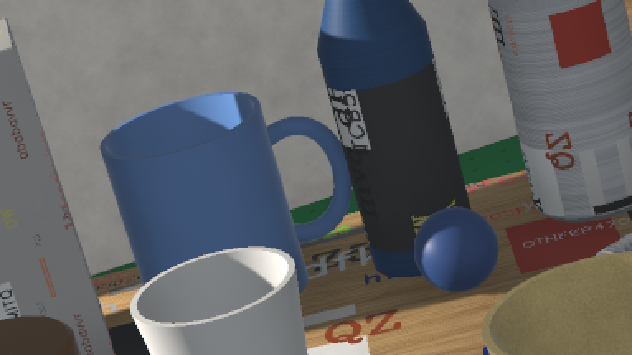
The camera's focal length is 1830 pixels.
<question>Camera-to-can seen at 575,89 range, in centimeters? Return JSON.</question>
<answer>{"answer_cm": 92.7}</answer>
<question>depth from camera for pixel 617,22
Answer in centimeters. Return JSON.</question>
<answer>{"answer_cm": 92.8}</answer>
<question>How far does pixel 500,25 lie from the point of view of this shot, in centimeters? Return JSON.</question>
<answer>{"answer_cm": 93.4}</answer>
<question>From this vantage point, how far off is pixel 355,53, in centimeters? Return JSON.</question>
<answer>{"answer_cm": 90.6}</answer>
